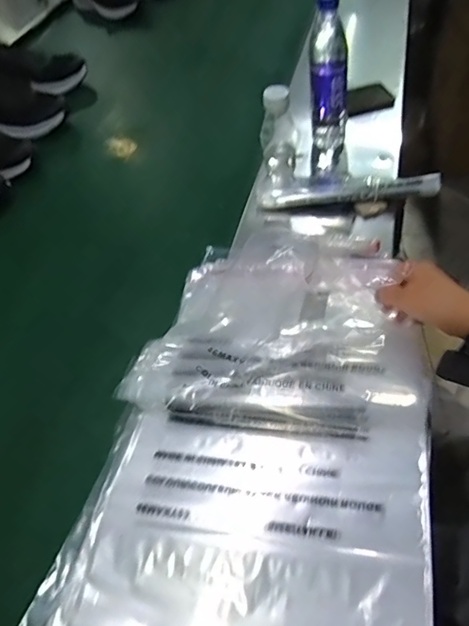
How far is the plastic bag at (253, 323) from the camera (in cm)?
56.7
